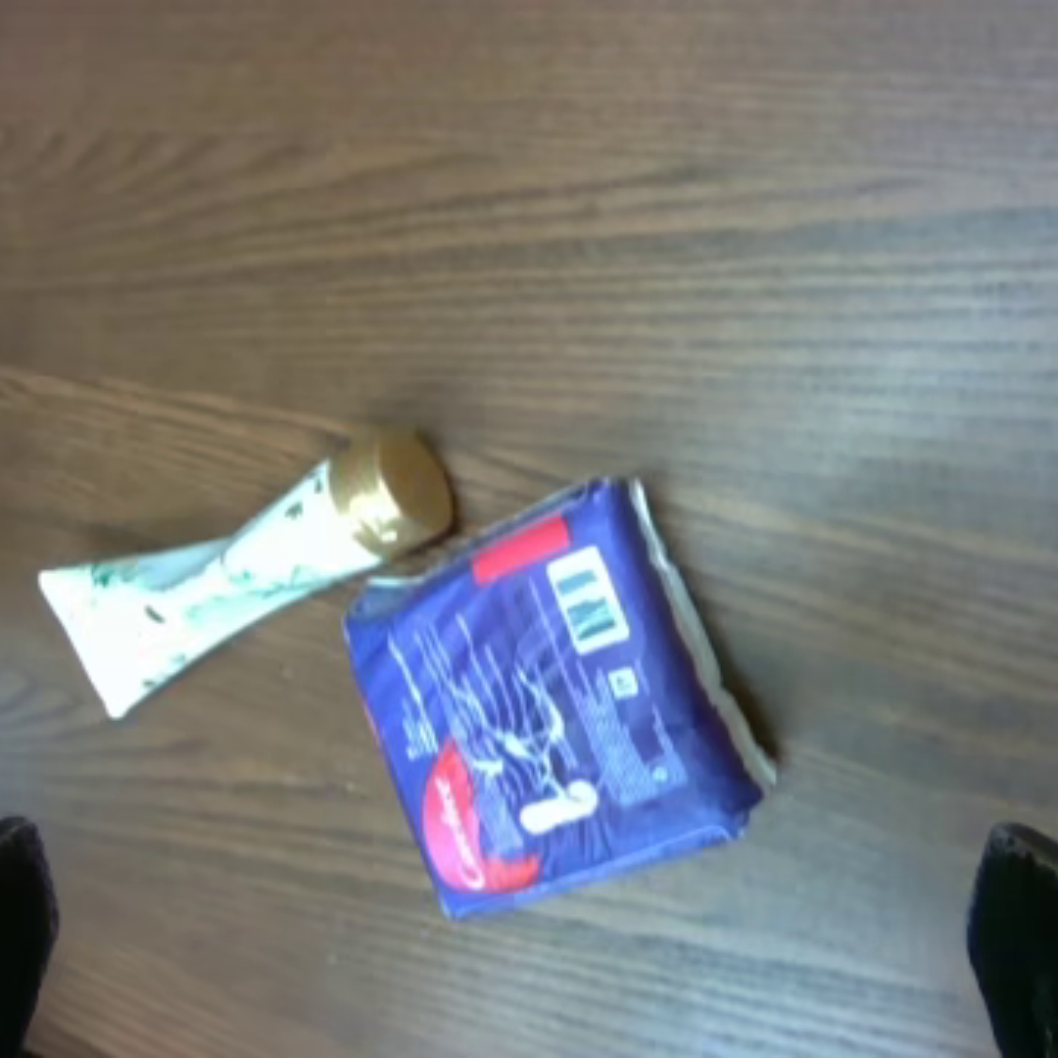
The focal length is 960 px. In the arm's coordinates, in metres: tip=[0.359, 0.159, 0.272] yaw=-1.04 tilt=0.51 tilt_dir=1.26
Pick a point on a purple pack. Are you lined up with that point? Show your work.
Purple pack: pixel (577, 762)
Going straight down, the gripper lands at: (774, 581)
Offset right in the image ~ -0.059 m
Offset up in the image ~ -0.058 m
Image right, in the arm's axes = (cos(yaw), sin(yaw)) = (cos(-1.04), sin(-1.04)) = (0.506, -0.862)
Image up, in the arm's axes = (-sin(yaw), cos(yaw)) = (0.862, 0.506)
Move = offset right * image right + offset up * image up = -0.059 * (0.506, -0.862) + (-0.058) * (0.862, 0.506) = (-0.080, 0.022) m
New position = tip + move = (0.359, 0.159) + (-0.080, 0.022) = (0.279, 0.181) m
Length of the move = sqrt((-0.080)**2 + 0.022**2) = 0.083 m
Lined up (within 0.02 m)? 0.083 >= 0.02, so no
